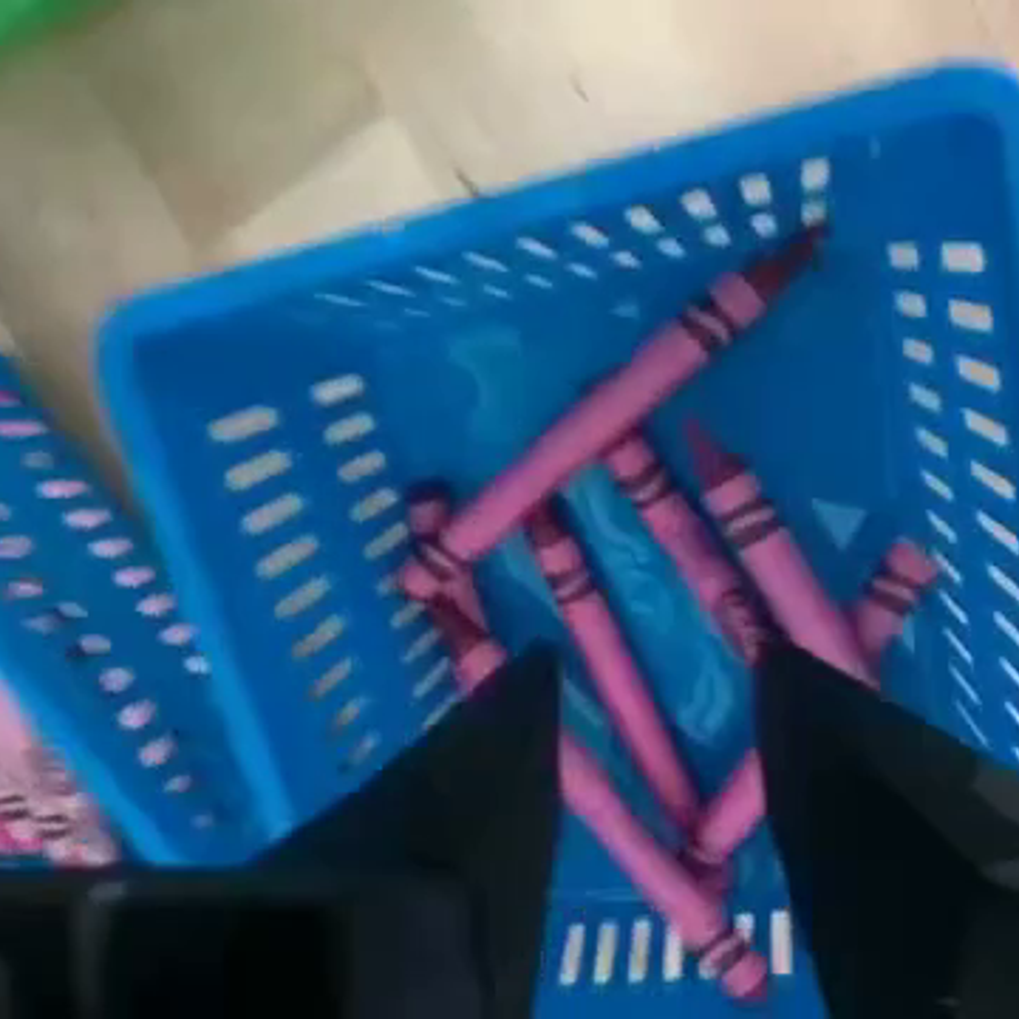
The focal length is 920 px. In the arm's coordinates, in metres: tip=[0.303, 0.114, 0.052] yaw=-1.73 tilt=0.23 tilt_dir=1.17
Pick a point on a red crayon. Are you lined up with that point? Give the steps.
Red crayon: at (632, 462)
Where the gripper would land: (708, 534)
Offset right in the picture ≈ -0.013 m
Offset up in the picture ≈ 0.013 m
Picture right, in the arm's axes = (cos(yaw), sin(yaw)) = (cos(-1.73), sin(-1.73)) = (-0.159, -0.987)
Picture up, in the arm's axes = (-sin(yaw), cos(yaw)) = (0.987, -0.159)
Move = offset right × picture right + offset up × picture up = -0.013 × (-0.159, -0.987) + 0.013 × (0.987, -0.159) = (0.015, 0.011) m
New position = tip + move = (0.303, 0.114) + (0.015, 0.011) = (0.318, 0.125) m
Length of the move = √(0.015² + 0.011²) = 0.019 m
Lined up (within 0.02 m)? 0.019 < 0.02, so yes
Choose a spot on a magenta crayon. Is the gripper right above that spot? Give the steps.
Magenta crayon: at (689, 341)
Where the gripper would land: (708, 534)
Offset right in the picture ≈ -0.004 m
Offset up in the picture ≈ 0.034 m
Picture right, in the arm's axes = (cos(yaw), sin(yaw)) = (cos(-1.73), sin(-1.73)) = (-0.159, -0.987)
Picture up, in the arm's axes = (-sin(yaw), cos(yaw)) = (0.987, -0.159)
Move = offset right × picture right + offset up × picture up = -0.004 × (-0.159, -0.987) + 0.034 × (0.987, -0.159) = (0.034, -0.001) m
New position = tip + move = (0.303, 0.114) + (0.034, -0.001) = (0.337, 0.113) m
Length of the move = √(0.034² + (-0.001)²) = 0.034 m
Lined up (within 0.02 m)? 0.034 ≥ 0.02, so no
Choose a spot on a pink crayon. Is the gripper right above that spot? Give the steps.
Pink crayon: at (910, 570)
Where the gripper would land: (708, 534)
Offset right in the picture ≈ 0.033 m
Offset up in the picture ≈ -0.005 m
Picture right, in the arm's axes = (cos(yaw), sin(yaw)) = (cos(-1.73), sin(-1.73)) = (-0.159, -0.987)
Picture up, in the arm's axes = (-sin(yaw), cos(yaw)) = (0.987, -0.159)
Move = offset right × picture right + offset up × picture up = 0.033 × (-0.159, -0.987) + (-0.005) × (0.987, -0.159) = (-0.010, -0.032) m
New position = tip + move = (0.303, 0.114) + (-0.010, -0.032) = (0.293, 0.082) m
Length of the move = √((-0.010)² + (-0.032)²) = 0.034 m
Lined up (within 0.02 m)? 0.034 ≥ 0.02, so no
